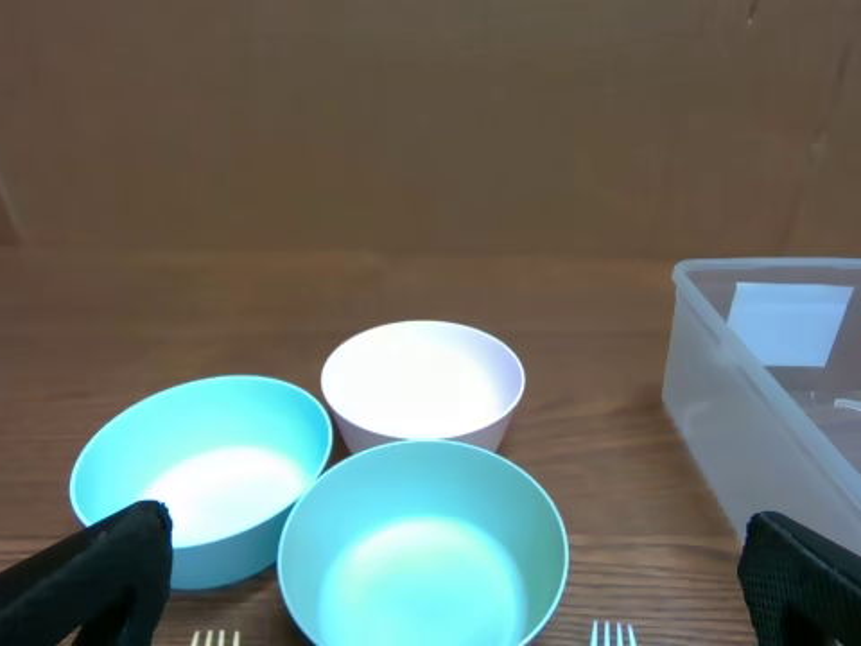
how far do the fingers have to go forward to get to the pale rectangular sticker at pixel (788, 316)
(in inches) 11.0 inches.
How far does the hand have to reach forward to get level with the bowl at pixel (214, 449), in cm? 19.7 centimetres.
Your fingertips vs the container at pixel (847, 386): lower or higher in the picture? Lower.
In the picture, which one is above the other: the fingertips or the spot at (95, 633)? The fingertips.
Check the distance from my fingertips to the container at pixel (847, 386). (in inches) 16.7 inches.
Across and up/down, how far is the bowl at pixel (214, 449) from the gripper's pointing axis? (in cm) 14.3 centimetres left, 13.9 centimetres down.
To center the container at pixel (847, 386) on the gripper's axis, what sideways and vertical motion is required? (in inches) 10.9 inches right, 5.9 inches down.
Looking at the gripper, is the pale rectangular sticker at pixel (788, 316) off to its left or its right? Right.
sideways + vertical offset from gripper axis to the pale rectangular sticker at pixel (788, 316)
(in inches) 8.6 inches right, 3.7 inches down.
